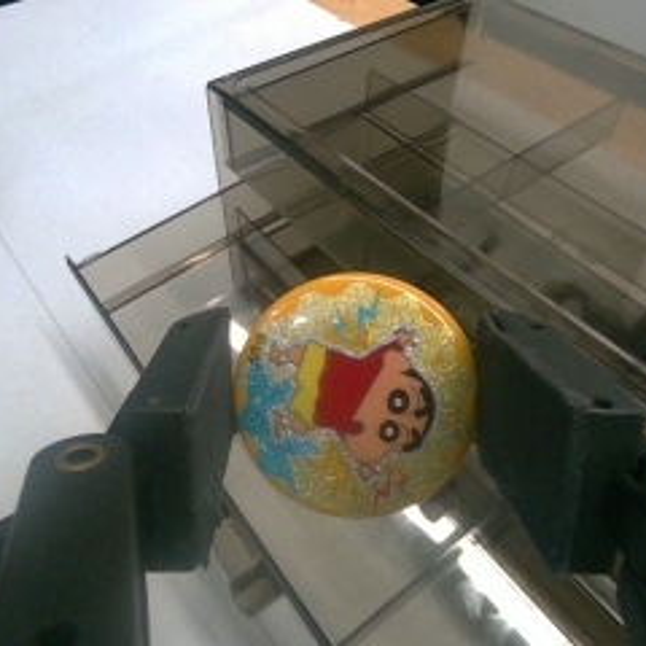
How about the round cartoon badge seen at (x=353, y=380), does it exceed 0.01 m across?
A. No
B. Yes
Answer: B. Yes
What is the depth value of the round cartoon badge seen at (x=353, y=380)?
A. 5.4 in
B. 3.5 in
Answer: B. 3.5 in
